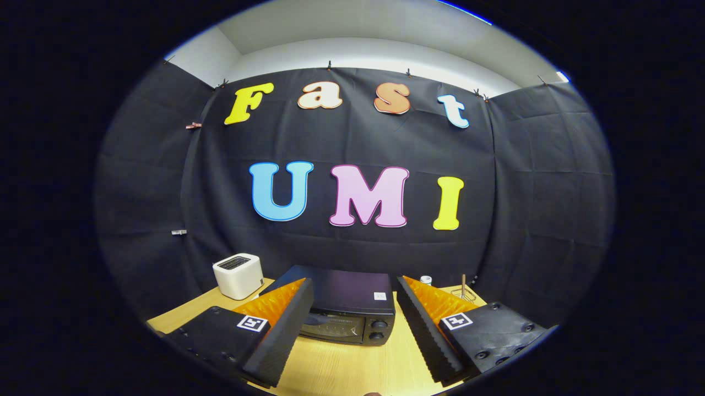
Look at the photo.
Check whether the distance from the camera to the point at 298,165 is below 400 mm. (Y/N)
N.
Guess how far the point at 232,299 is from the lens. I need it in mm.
~473 mm.
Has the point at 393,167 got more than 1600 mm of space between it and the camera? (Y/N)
N.
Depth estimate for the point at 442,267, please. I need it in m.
~0.917 m.
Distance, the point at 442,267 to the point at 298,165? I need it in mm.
~1026 mm.
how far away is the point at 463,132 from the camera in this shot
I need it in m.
~0.923 m.
